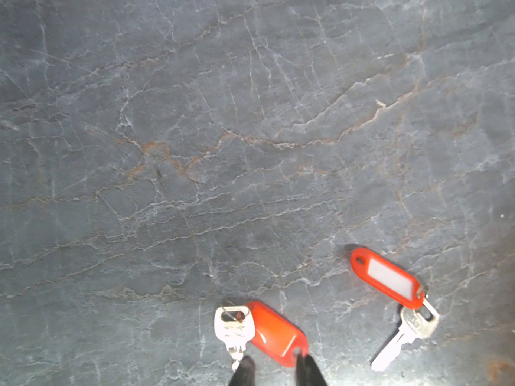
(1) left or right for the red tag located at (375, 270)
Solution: Right, I think.
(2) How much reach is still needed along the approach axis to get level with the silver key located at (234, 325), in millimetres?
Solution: The silver key located at (234, 325): 46 millimetres.
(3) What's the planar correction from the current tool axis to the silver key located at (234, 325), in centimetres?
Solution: Aligning the claw with the silver key located at (234, 325) in the end effector's frame takes 2.4 centimetres to the left and 3.0 centimetres down.
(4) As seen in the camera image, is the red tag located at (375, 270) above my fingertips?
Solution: Yes.
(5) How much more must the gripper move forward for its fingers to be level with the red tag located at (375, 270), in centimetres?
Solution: 6.2 centimetres or so.
